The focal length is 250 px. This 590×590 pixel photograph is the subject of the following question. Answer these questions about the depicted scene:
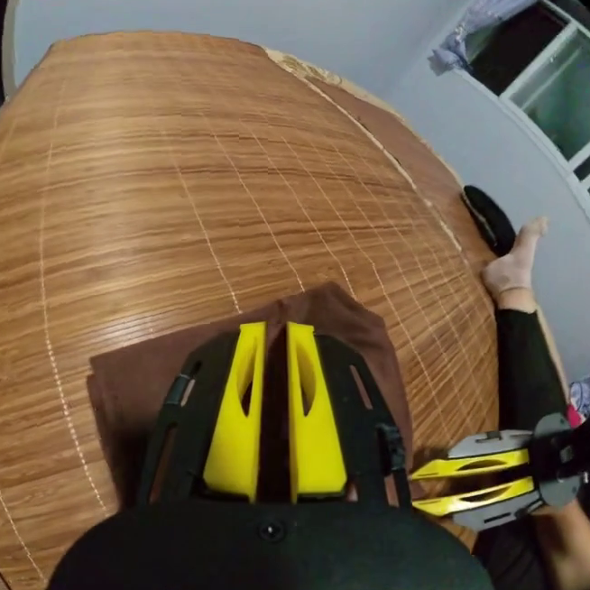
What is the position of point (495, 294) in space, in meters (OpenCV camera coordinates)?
(0.518, -0.020, 0.549)

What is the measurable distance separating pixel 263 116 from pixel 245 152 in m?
0.16

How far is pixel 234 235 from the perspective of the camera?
0.812ft

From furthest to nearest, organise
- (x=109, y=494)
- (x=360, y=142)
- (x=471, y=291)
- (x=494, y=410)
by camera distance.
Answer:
(x=360, y=142) > (x=471, y=291) > (x=494, y=410) > (x=109, y=494)

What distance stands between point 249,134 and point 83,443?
434 mm

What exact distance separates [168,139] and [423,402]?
458 millimetres

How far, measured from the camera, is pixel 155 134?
10.72 inches

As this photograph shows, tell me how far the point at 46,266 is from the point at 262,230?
20.9 centimetres

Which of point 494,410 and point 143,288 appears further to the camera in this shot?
point 494,410

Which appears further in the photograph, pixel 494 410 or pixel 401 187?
pixel 401 187

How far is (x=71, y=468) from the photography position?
9.3 cm

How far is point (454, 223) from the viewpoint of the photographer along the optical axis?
639mm

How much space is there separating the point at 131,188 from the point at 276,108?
404 millimetres

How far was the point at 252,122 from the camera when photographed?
1.281 ft

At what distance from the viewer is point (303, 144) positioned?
0.42 meters

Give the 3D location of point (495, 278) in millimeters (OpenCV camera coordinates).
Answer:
(527, -62, 560)

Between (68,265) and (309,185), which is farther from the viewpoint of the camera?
(309,185)

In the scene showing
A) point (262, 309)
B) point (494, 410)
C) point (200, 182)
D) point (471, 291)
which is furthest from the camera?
point (471, 291)

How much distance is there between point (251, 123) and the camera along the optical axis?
0.39m

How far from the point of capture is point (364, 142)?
59.5cm

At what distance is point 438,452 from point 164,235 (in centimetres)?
38.3

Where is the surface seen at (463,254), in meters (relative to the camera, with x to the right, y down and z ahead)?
(0.410, -0.109, 0.553)

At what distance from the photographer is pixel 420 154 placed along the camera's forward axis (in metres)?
0.90
